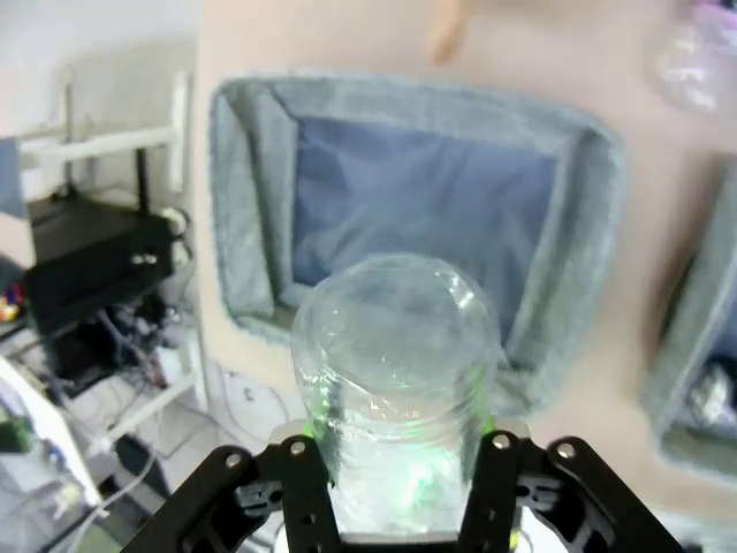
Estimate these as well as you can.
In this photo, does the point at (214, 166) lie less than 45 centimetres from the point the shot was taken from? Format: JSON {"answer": true}
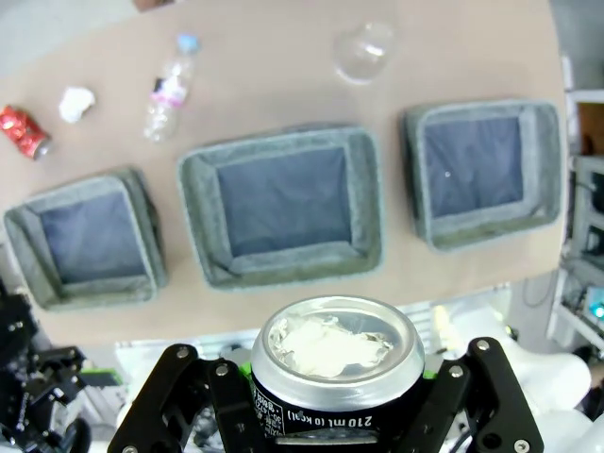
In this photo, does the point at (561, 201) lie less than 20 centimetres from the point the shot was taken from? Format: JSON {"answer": false}
